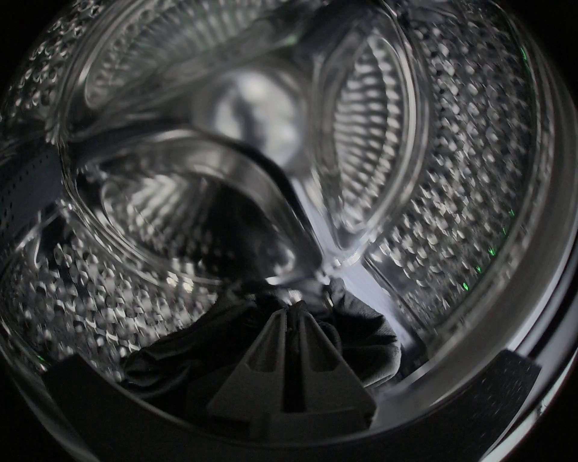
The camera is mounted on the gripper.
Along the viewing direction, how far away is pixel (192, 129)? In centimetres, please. 10.9
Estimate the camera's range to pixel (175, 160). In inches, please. 4.7
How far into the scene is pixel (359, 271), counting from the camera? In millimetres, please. 250
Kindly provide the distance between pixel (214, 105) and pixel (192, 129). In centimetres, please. 2.9
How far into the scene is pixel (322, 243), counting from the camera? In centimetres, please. 22.2
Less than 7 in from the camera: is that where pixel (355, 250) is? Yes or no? no
